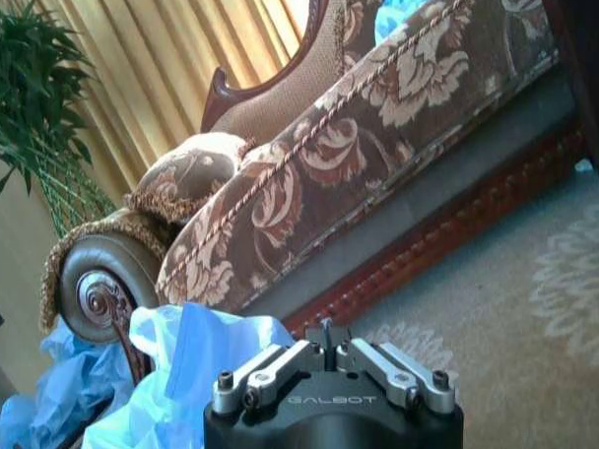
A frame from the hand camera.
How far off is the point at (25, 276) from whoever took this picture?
Roughly 2133 mm.
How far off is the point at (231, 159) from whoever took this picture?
Roughly 1131 mm.
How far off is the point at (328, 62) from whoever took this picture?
Roughly 1519 mm.
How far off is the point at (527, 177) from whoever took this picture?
Roughly 716 mm.
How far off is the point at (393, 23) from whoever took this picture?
Roughly 993 mm.
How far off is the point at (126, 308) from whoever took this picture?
Roughly 900 mm.
